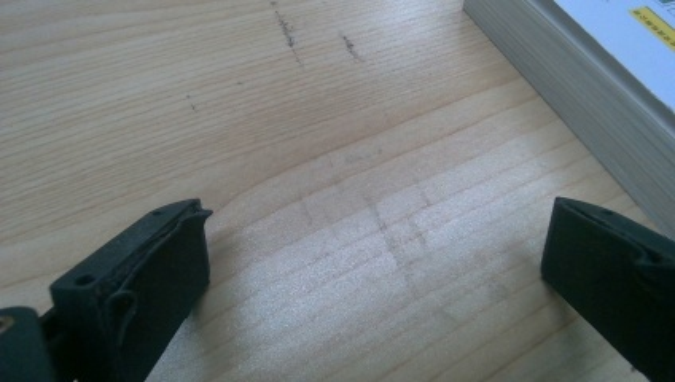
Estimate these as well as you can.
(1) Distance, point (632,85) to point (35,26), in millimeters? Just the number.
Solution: 219
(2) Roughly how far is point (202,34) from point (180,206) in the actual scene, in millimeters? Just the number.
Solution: 94
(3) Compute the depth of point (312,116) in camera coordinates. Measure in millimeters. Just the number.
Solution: 123
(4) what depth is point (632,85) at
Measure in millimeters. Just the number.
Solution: 95
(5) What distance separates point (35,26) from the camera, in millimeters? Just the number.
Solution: 145
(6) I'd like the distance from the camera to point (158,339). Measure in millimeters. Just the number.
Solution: 68
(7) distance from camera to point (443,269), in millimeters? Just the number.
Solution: 99
